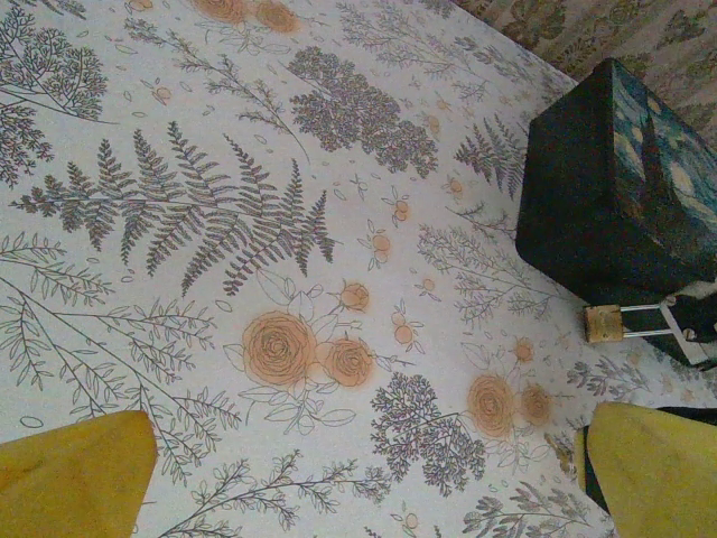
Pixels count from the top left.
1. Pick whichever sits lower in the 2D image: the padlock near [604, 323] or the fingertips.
The fingertips.
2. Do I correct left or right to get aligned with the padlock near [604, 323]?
Right.
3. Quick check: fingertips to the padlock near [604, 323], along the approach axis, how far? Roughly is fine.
About 22 cm.
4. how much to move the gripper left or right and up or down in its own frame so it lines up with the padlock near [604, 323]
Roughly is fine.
Right 19 cm / down 12 cm.
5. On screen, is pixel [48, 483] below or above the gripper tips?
Below.
